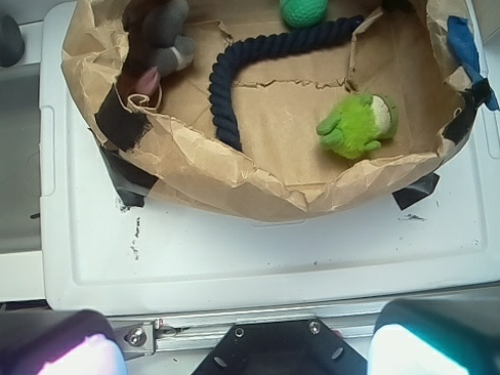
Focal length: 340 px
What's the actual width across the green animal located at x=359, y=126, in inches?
around 2.3 in
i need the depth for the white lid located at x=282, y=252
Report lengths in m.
around 0.283 m
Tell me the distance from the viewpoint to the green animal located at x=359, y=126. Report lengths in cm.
around 25.3 cm
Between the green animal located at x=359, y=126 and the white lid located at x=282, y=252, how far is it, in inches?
around 4.6 in
